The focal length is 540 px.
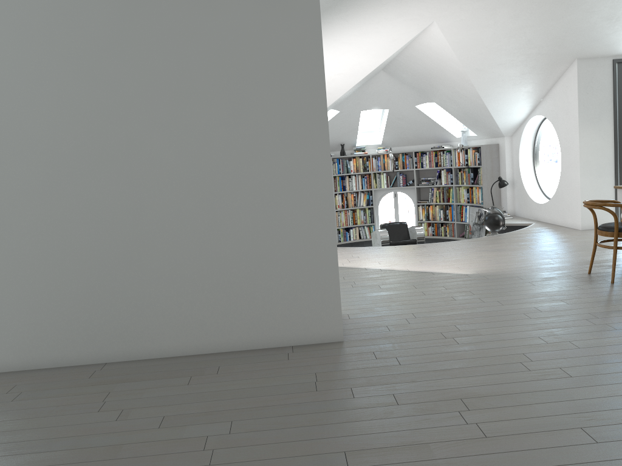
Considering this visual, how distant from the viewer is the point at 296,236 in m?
3.73

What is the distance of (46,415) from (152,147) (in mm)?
1740

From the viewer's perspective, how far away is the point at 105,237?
3656 mm

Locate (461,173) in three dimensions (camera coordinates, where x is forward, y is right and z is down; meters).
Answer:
(11.01, 3.07, -0.89)

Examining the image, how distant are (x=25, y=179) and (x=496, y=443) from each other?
3.23m

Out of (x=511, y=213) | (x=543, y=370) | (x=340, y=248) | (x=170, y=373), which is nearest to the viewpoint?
(x=543, y=370)

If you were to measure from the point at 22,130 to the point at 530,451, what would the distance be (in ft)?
11.4

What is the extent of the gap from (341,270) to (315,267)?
255cm

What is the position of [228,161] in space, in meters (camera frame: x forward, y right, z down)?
(3.65, -0.56, -0.38)

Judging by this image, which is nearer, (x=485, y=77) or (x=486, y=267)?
(x=486, y=267)

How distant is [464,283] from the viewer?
5206 millimetres

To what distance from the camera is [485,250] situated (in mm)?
6846

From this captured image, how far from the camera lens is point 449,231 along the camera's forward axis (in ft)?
37.6

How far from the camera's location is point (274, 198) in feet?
12.1

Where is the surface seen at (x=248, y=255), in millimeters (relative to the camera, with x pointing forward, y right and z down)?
(3720, -430, 265)

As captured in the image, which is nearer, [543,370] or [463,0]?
[543,370]

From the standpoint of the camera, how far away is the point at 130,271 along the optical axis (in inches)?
145

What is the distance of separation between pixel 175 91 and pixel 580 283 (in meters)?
3.89

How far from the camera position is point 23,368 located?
3.71 m

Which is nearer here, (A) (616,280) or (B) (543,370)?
(B) (543,370)

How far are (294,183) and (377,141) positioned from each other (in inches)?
340

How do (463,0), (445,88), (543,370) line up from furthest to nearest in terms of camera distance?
(445,88) > (463,0) > (543,370)

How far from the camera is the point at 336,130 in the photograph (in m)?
11.3
